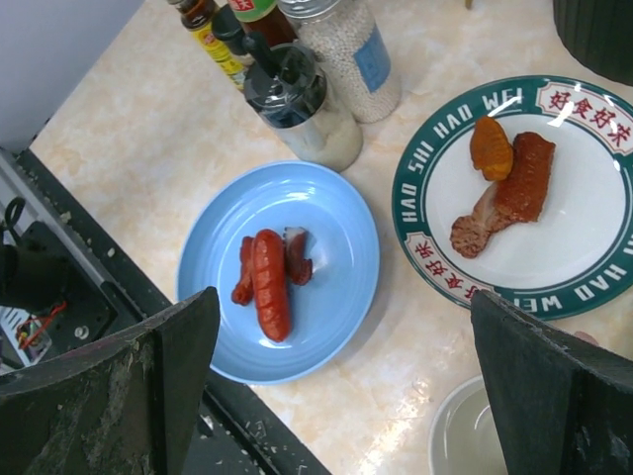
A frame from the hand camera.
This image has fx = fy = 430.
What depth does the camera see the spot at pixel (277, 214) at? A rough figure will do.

16 inches

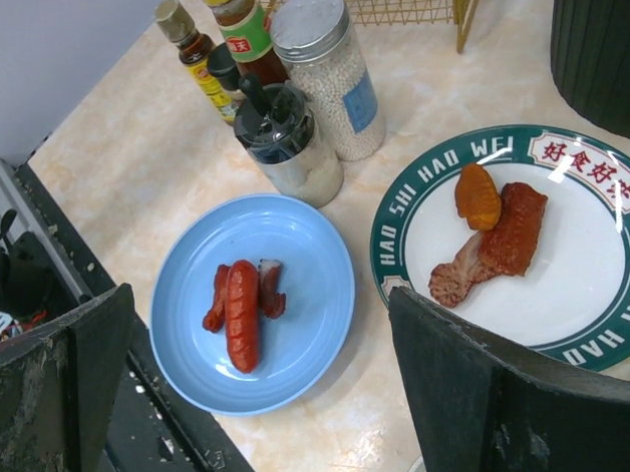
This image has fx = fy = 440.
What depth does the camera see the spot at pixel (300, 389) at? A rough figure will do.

13 inches

